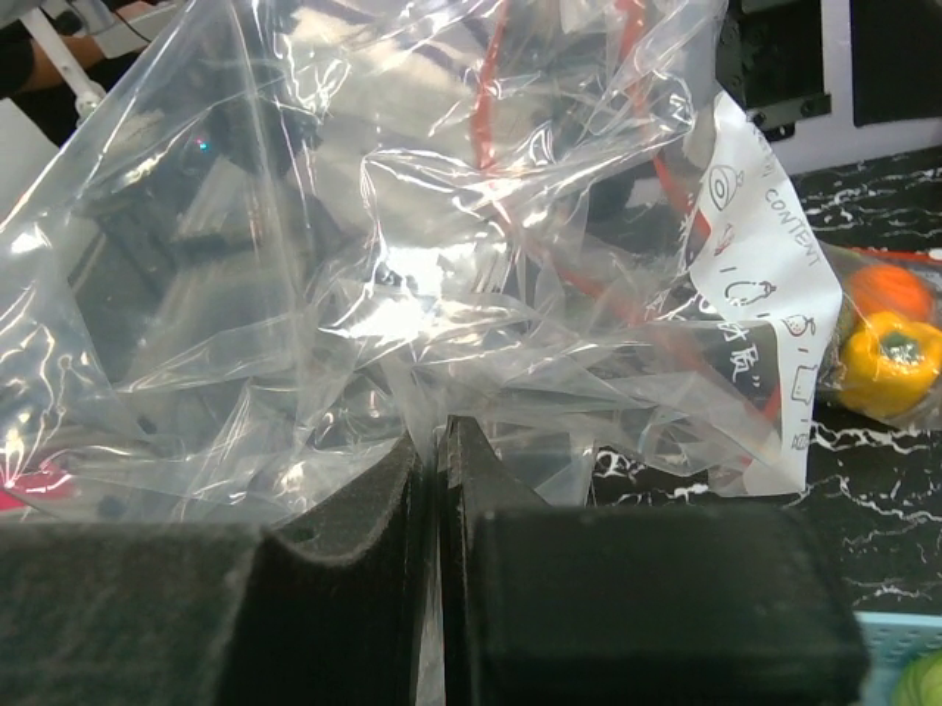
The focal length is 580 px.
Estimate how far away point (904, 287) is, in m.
0.492
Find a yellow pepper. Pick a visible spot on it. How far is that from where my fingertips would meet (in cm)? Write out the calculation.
Where the fingertips would meet: at (440, 423), depth ≈ 14.9 cm
Yellow pepper: at (891, 359), depth ≈ 45.1 cm
Forward = object depth − fingertip depth = 45.1 − 14.9 = 30.2 cm
Right of the fingertips ≈ 33.8 cm
Down from the fingertips ≈ -1.6 cm
Distance = √(forward² + right² + down²) = √(30.2² + 33.8² + (-1.6)²) = 45.4 cm
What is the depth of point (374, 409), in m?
0.107
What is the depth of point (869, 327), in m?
0.470
